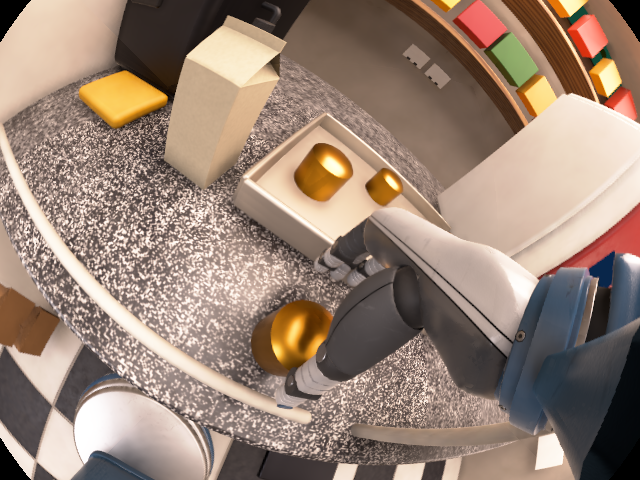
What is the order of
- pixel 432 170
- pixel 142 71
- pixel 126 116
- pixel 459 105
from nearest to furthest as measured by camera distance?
pixel 126 116 → pixel 142 71 → pixel 459 105 → pixel 432 170

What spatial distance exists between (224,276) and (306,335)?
0.413 feet

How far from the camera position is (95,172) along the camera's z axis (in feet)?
0.635

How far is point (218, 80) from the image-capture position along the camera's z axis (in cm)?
17.6

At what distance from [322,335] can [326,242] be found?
132 millimetres

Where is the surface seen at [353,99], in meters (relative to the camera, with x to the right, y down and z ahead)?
(0.256, -1.073, 1.489)

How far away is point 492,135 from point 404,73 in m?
0.837

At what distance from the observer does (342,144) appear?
0.590 metres

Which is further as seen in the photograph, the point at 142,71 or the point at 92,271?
the point at 142,71

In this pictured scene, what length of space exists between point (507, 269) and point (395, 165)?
82.9cm

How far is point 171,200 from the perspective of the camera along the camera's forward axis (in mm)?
255

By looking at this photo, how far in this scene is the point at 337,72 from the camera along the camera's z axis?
1.369 metres

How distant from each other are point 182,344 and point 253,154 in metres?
0.335

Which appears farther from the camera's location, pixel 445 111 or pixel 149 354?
pixel 445 111

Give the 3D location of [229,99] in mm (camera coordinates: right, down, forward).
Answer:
(-93, -145, 189)

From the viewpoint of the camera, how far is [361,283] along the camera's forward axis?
0.375 ft

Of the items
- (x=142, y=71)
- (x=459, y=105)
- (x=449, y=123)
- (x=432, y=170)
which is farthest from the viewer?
(x=432, y=170)

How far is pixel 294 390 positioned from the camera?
0.139 metres

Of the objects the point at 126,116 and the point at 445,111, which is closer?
the point at 126,116

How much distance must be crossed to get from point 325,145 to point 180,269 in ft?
0.964

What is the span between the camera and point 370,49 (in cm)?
118.0

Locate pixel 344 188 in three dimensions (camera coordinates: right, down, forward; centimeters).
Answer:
(5.2, -11.0, 47.3)

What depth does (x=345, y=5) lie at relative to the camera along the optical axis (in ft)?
3.181
